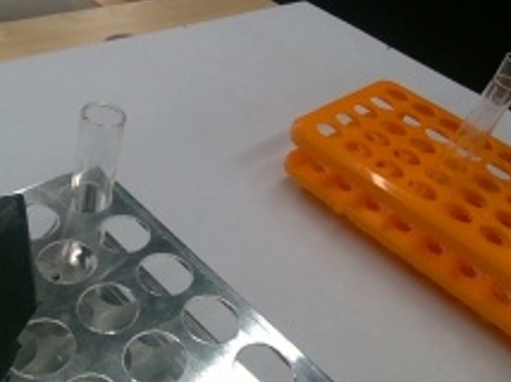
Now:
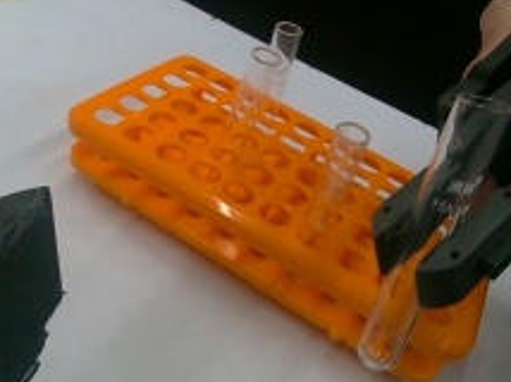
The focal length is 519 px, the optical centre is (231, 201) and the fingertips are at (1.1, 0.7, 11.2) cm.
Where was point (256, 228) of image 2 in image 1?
[476, 245]
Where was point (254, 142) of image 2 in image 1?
[462, 166]
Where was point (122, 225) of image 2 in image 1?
[331, 232]
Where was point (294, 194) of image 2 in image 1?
[509, 218]
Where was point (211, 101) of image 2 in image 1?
[415, 124]
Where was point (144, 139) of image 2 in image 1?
[362, 153]
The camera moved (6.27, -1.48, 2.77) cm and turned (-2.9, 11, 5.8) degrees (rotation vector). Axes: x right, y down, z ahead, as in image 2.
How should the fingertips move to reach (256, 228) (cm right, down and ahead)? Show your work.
In image 1: (476, 245)
Lens distortion: small
Without the rotation = (476, 245) rotated by (2.9, -11, -5.8) degrees = (364, 198)
Shift in x = 364 - 256 = 108 px
Pixels from centre = 364 - 231 = 133 px
Depth = (focal length * move right - pixels from centre * move ahead) / shift = (519 * 6.27 - 133 * 2.77) / 108 = (3254.13 - 368.41) / 108 = 2885.72 / 108 = 26.7 cm
Right of the camera = (x - centre x) * depth / focal length = (256 - 231) * 26.7 / 519 = 1.3 cm
Down from the camera = (y - centre y) * depth / focal length = (228 - 201) * 26.7 / 519 = 1.4 cm
From the fingertips = (right, down, depth) - fingertips = (1.3, 1.4, 26.7) - (1.1, 0.7, 11.2) = (0.2, 0.7, 15.5) cm
Would closing now pinch that exact spot? no
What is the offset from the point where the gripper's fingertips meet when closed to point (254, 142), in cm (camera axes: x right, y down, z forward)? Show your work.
In image 1: (462, 166)
Lens distortion: small
Without the rotation = (462, 166) rotated by (2.9, -11, -5.8) degrees = (346, 125)
Shift in x = 346 - 254 = 92 px
Pixels from centre = 346 - 231 = 115 px
Depth = (focal length * move right - pixels from centre * move ahead) / shift = (519 * 6.27 - 115 * 2.77) / 92 = (3254.13 - 318.55) / 92 = 2935.58 / 92 = 31.9 cm
Right of the camera = (x - centre x) * depth / focal length = (254 - 231) * 31.9 / 519 = 1.4 cm
Down from the camera = (y - centre y) * depth / focal length = (142 - 201) * 31.9 / 519 = -3.6 cm
From the fingertips = (right, down, depth) - fingertips = (1.4, -3.6, 31.9) - (1.1, 0.7, 11.2) = (0.3, -4.3, 20.7) cm
Would closing now pinch that exact spot? no
